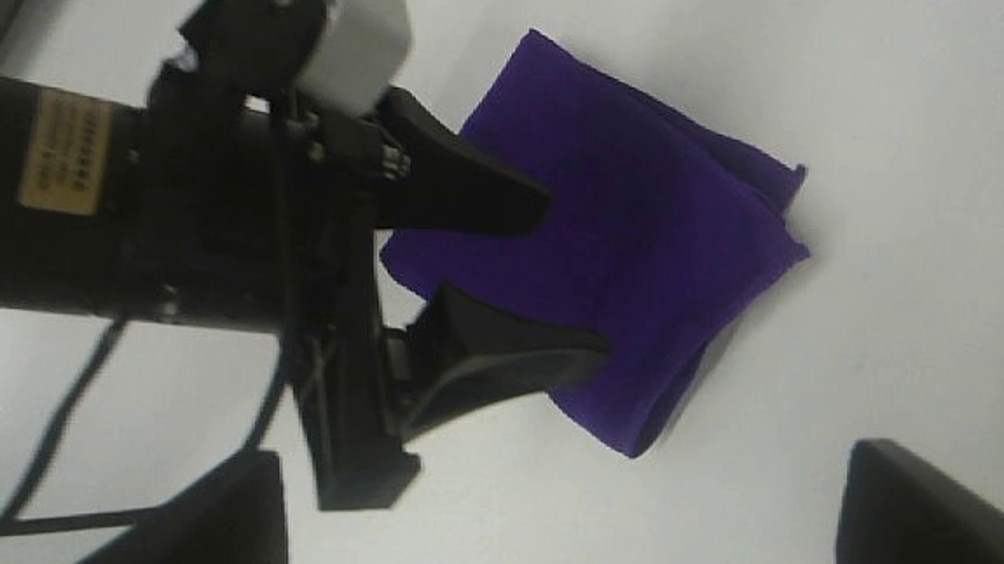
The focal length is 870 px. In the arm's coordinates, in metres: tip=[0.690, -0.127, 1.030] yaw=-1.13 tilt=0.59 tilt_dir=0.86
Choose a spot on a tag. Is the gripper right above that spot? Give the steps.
Tag: at (67, 156)
Where the gripper would land: (703, 459)
Gap right in the picture ≈ -0.133 m
Gap up in the picture ≈ 0.075 m
Picture right, in the arm's axes = (cos(yaw), sin(yaw)) = (cos(-1.13), sin(-1.13)) = (0.427, -0.904)
Picture up, in the arm's axes = (-sin(yaw), cos(yaw)) = (0.904, 0.427)
Move = gap right × picture right + gap up × picture up = -0.133 × (0.427, -0.904) + 0.075 × (0.904, 0.427) = (0.011, 0.152) m
Target = tip + move = (0.690, -0.127) + (0.011, 0.152) = (0.701, 0.025) m
Length of the move = √(0.011² + 0.152²) = 0.152 m
Lined up (within 0.02 m)? 0.152 ≥ 0.02, so no
